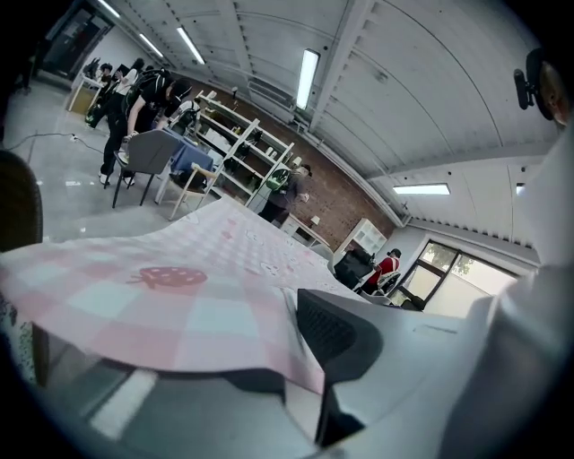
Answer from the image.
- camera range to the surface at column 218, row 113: 96.3 inches
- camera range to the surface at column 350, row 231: 142.0 inches
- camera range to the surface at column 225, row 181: 119.2 inches
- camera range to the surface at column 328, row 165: 127.1 inches
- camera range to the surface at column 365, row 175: 126.2 inches
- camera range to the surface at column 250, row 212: 24.8 inches
